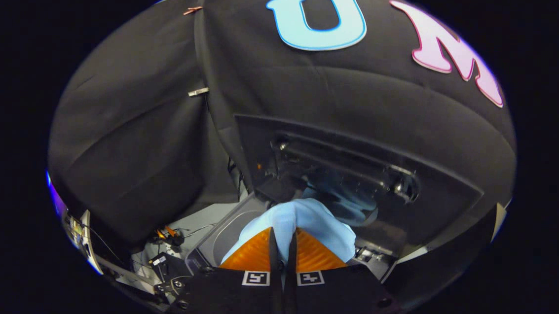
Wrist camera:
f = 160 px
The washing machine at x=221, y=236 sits 11.3 in from the camera.
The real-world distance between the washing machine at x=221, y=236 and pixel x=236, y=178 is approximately 33.7 in.
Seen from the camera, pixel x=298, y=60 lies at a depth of 16.2 in.
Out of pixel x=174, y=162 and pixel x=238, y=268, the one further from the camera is pixel x=174, y=162.
